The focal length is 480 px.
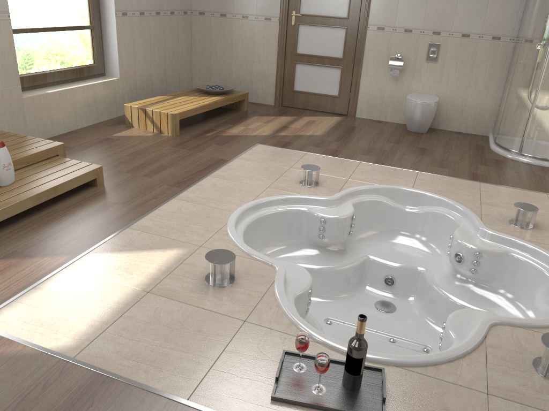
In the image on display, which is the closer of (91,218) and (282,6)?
(91,218)

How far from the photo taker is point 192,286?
90.9 inches

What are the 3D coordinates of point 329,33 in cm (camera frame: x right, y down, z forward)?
(65, -203, 561)

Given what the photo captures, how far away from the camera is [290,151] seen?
440 centimetres

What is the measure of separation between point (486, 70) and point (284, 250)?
332 cm

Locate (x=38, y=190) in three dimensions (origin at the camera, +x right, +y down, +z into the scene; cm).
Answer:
(-144, -9, 290)

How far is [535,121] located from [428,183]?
1429 millimetres

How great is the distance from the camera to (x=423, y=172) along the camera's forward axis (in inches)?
160

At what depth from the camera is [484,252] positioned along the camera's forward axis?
9.71ft

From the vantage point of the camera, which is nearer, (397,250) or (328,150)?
(397,250)

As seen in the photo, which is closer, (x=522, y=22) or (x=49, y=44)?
(x=49, y=44)

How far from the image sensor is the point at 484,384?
1.83 m

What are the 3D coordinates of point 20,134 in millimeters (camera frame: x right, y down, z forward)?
(-1944, -544, 3642)

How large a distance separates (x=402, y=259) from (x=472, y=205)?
0.64m

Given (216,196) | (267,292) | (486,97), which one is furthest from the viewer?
(486,97)

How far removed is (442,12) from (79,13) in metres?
3.72

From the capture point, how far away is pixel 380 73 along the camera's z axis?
5.54m

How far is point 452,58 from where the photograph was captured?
5.21 m

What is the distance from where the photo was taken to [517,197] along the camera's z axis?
367 cm

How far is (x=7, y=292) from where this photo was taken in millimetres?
2170

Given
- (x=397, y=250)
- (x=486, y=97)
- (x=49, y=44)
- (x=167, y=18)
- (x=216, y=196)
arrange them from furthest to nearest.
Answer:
(x=167, y=18) → (x=486, y=97) → (x=49, y=44) → (x=397, y=250) → (x=216, y=196)

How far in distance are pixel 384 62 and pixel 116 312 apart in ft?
14.6

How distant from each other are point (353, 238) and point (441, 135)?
7.62ft
